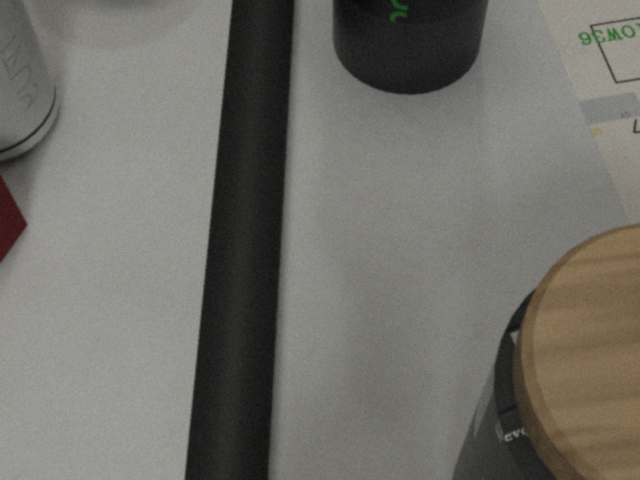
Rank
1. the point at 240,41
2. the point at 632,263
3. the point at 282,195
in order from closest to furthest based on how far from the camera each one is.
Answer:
1. the point at 632,263
2. the point at 282,195
3. the point at 240,41

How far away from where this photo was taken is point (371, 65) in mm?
366

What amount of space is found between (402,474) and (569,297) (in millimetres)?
124

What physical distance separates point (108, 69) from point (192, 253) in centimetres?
9.3

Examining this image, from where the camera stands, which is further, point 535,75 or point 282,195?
point 535,75

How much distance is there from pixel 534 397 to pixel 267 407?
0.403ft

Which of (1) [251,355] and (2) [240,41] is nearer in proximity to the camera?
(1) [251,355]

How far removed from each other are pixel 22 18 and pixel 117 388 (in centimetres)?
12.9

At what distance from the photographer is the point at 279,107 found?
1.137 feet

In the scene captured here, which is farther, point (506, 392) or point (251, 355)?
point (251, 355)

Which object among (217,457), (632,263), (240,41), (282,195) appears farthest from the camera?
(240,41)

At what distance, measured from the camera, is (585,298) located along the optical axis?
0.640ft

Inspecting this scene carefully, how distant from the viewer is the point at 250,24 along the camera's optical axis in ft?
1.182

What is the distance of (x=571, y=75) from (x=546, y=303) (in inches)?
8.12

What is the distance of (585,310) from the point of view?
7.62 inches

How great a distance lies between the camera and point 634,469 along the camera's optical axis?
17.7 centimetres

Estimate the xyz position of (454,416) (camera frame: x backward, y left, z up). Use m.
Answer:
(-0.309, -0.043, -0.057)

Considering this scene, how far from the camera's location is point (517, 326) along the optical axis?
0.212 m

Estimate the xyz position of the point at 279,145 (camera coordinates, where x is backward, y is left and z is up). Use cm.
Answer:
(-33.9, 1.4, 3.3)

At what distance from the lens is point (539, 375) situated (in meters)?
0.187

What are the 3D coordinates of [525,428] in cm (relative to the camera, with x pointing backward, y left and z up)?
(-19.4, -4.2, -3.8)

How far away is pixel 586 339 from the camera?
0.625 ft

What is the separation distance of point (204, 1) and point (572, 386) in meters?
0.269
